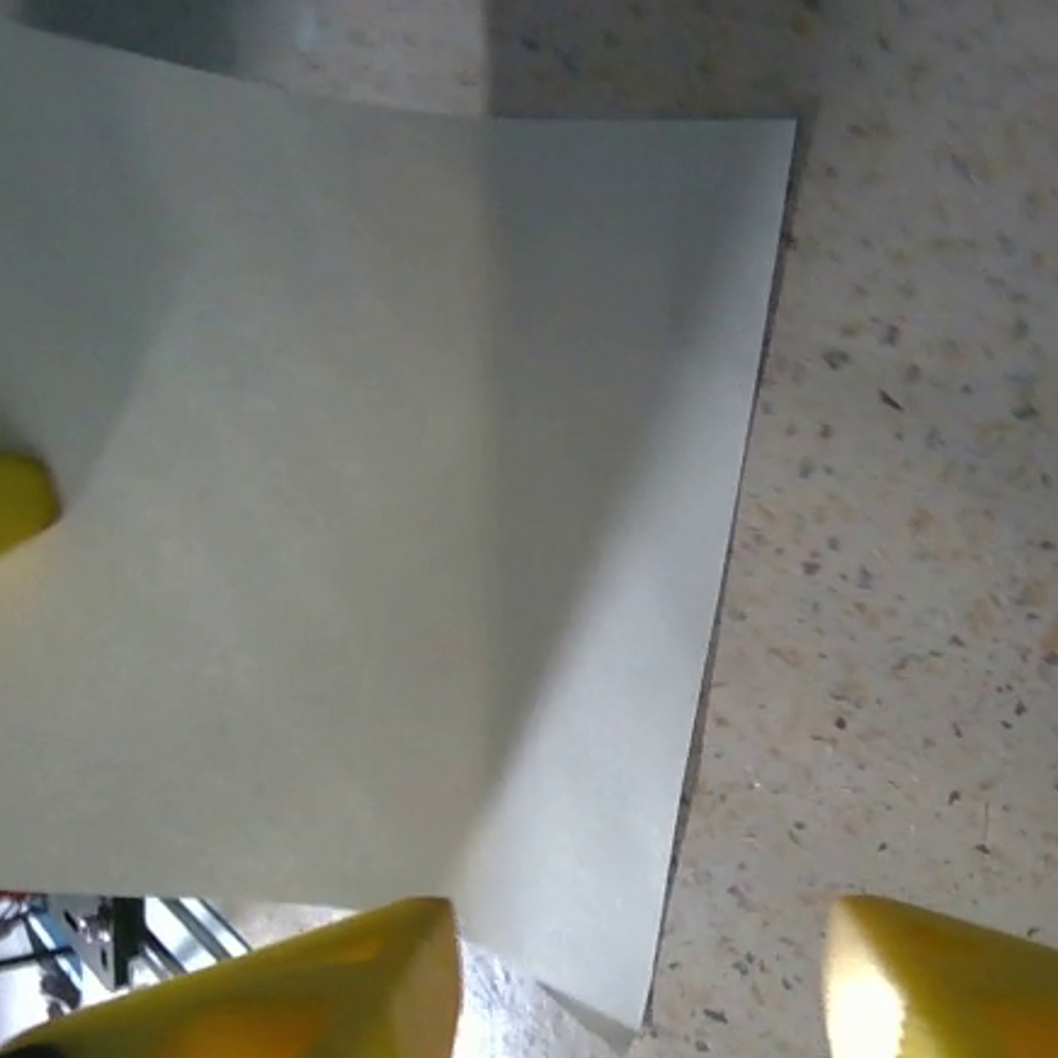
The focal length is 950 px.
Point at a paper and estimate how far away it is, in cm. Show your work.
Location: (384, 389)
Edges: (241, 897), (349, 108)
Apparent size = sqrt((349 - 241)**2 + (897 - 108)**2) = 796 px
Physical size ~ 19.0 cm
Distance = focal length * physical size / apparent size = 950 * 19.0 / 796 = 22.7 cm
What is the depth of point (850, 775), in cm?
16.4
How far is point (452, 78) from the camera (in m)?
0.201
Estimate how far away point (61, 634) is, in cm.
21.5
